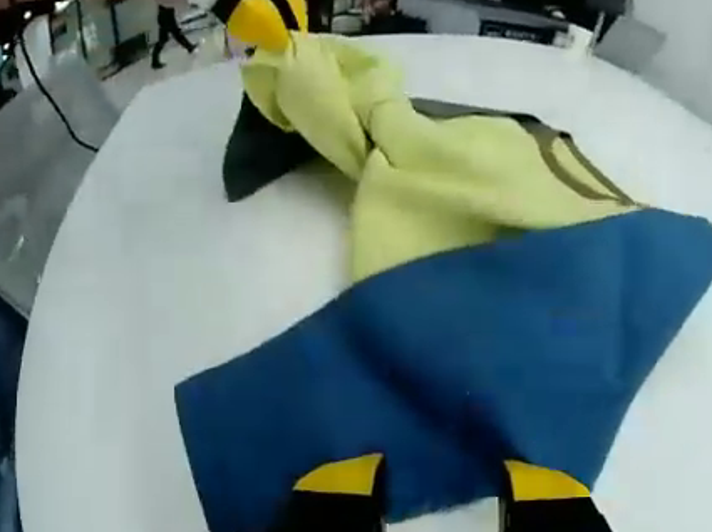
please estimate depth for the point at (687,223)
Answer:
12 centimeters
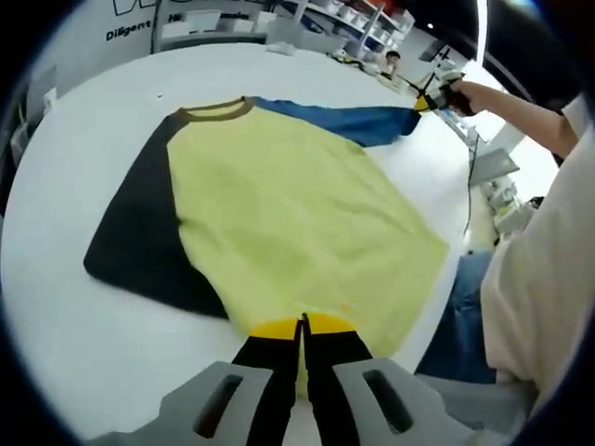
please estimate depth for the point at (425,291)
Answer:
21 centimeters
